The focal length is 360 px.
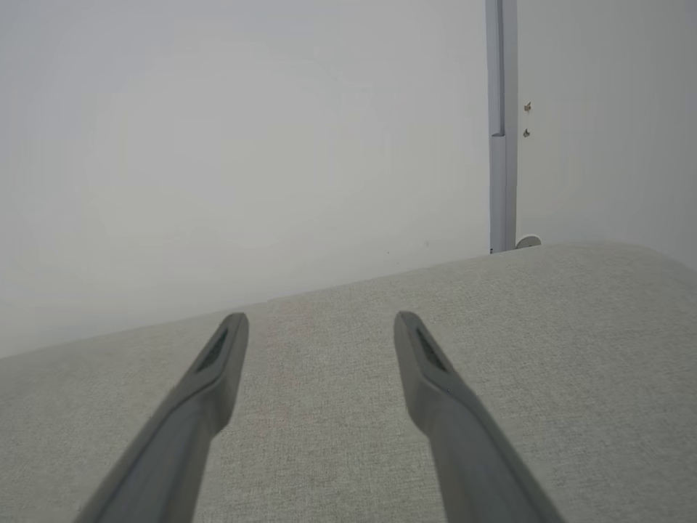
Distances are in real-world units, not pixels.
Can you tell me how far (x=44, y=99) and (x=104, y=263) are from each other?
0.818 ft

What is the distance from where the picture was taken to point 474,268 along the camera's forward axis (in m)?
0.411

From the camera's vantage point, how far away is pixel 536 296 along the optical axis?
1.148 feet

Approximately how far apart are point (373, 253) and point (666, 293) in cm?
36.8

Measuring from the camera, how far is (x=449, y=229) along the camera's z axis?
1.989 feet

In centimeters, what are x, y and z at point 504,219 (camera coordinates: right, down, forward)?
(25.8, -7.0, 62.3)

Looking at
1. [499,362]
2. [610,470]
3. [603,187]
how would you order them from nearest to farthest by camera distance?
[610,470] → [499,362] → [603,187]

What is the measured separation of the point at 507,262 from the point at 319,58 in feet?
1.127

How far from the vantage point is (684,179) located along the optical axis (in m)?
0.659

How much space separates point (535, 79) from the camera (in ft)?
1.785

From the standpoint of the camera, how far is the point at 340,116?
19.72 inches

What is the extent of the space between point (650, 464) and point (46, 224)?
72.1 cm

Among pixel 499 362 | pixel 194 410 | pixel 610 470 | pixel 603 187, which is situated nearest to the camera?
pixel 194 410

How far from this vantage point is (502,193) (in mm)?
601

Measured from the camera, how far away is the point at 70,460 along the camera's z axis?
0.266 meters

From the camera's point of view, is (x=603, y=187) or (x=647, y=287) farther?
(x=603, y=187)

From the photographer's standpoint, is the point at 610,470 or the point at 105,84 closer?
the point at 610,470

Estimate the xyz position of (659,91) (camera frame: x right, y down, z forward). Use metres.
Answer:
(0.482, -0.265, 0.581)

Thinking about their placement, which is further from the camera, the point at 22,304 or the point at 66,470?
the point at 22,304

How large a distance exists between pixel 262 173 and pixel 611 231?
626mm

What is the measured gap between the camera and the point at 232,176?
1.695ft

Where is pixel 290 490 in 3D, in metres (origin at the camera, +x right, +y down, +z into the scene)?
(-0.037, 0.146, 0.223)

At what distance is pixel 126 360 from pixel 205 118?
32.7cm
